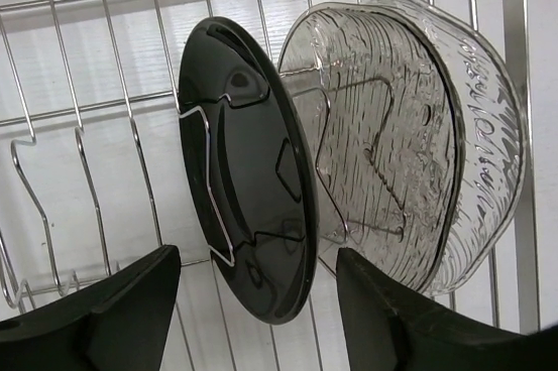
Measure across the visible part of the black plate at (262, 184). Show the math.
Actual size ≈ 13.6 cm
Opposite edges: (206, 19), (291, 317)
Apparent size = √((291 − 206)² + (317 − 19)²) = 310 px
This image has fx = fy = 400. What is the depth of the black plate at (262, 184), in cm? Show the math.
Distance = focal length × actual size ÷ apparent size = 400 × 13.6 ÷ 310 = 17.5 cm
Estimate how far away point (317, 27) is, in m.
0.199
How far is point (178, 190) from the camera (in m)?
0.277
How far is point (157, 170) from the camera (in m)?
0.274
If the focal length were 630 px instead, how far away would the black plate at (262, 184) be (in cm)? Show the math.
Distance = focal length × actual size ÷ apparent size = 630 × 13.6 ÷ 310 = 27.6 cm
